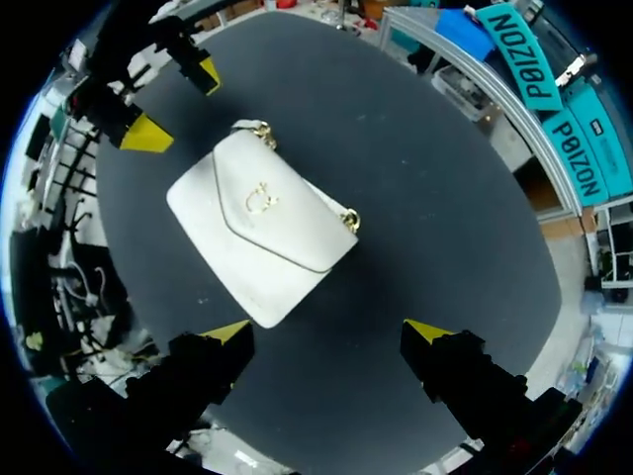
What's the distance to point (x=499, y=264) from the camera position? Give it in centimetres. Approximately 25.4 cm.
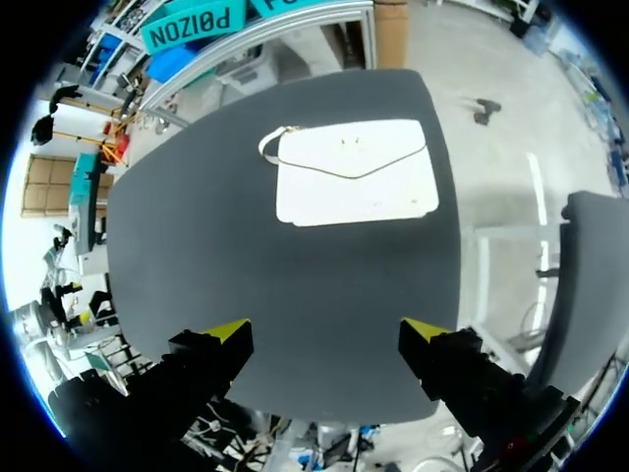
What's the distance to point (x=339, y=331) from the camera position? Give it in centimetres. Approximately 30.5 cm.
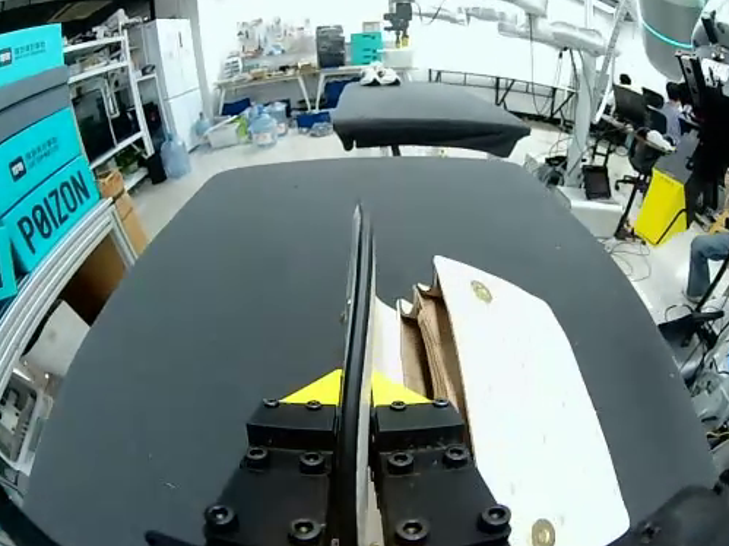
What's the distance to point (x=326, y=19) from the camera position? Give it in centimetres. Approximately 322.5 cm.
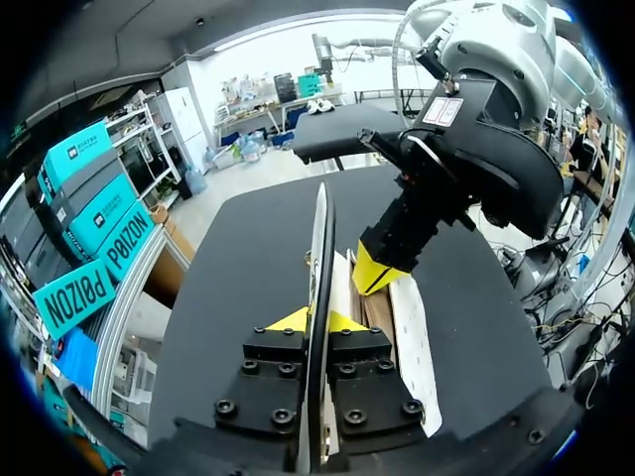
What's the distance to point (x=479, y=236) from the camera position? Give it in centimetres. Approximately 35.6 cm.
